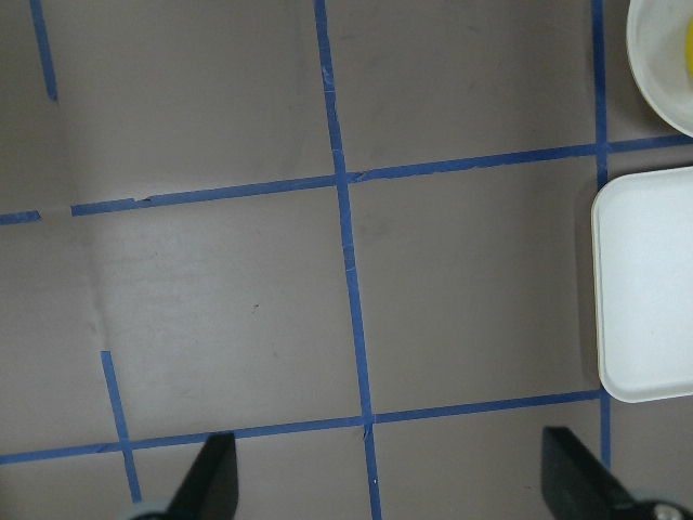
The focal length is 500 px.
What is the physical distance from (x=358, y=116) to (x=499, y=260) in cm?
18.7

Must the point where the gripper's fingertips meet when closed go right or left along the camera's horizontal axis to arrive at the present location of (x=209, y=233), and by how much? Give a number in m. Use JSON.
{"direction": "left", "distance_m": 0.141}

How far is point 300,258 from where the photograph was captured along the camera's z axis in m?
0.474

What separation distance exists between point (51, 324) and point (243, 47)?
1.045 ft

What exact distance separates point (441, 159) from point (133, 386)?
0.369 meters

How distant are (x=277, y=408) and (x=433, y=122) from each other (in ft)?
1.027

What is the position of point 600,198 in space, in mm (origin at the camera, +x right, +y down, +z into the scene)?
(229, -56, 459)

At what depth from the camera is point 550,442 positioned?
0.139 meters

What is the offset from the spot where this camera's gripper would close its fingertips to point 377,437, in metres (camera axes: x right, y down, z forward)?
(0.017, 0.121, 0.350)

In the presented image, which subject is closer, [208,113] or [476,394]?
[208,113]

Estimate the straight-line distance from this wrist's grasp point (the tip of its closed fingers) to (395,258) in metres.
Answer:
0.321

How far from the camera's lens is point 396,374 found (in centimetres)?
49.7

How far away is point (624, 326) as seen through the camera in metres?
0.486

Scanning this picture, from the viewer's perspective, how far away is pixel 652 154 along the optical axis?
0.456 m

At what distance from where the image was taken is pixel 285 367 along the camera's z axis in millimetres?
495

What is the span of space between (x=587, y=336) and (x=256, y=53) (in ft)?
1.332

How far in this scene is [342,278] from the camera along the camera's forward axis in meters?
0.478

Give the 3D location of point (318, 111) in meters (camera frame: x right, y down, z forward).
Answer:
(-0.027, -0.132, 0.448)

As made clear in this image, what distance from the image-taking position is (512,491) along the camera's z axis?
522 millimetres

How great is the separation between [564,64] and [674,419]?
14.45 inches

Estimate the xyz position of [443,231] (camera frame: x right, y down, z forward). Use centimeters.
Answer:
(8.8, -2.7, 46.9)

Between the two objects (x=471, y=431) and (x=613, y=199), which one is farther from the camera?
(x=471, y=431)

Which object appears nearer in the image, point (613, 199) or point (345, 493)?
point (613, 199)

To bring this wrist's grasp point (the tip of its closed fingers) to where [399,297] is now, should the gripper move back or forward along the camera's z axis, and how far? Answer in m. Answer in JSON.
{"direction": "forward", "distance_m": 0.322}

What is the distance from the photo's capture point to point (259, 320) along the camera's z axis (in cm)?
48.6
